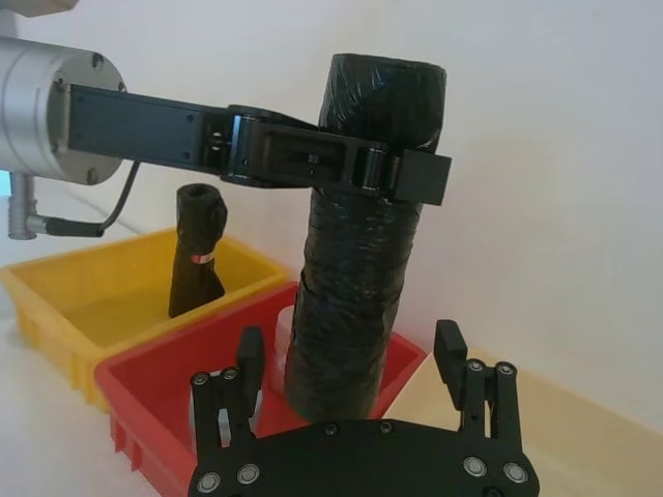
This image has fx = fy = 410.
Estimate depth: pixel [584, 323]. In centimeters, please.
Its depth is about 35.9 cm.
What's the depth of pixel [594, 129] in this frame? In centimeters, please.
About 31.6 cm from the camera.
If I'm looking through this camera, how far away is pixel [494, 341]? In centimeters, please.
I'd say 40.7 cm.
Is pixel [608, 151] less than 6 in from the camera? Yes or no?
No
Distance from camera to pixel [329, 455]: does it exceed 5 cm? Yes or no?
Yes
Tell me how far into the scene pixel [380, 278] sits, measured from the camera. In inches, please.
It's 6.3 in away.
